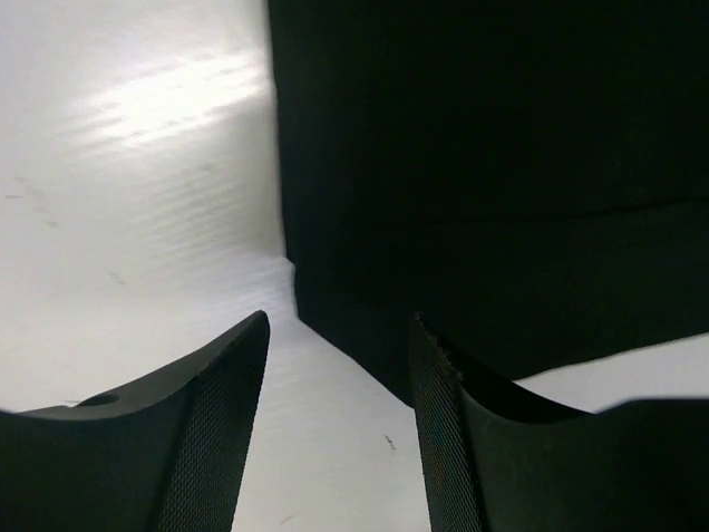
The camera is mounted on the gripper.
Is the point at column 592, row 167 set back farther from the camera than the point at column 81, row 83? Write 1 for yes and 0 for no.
1
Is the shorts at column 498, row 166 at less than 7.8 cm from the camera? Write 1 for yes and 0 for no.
0
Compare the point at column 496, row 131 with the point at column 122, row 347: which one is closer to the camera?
The point at column 496, row 131
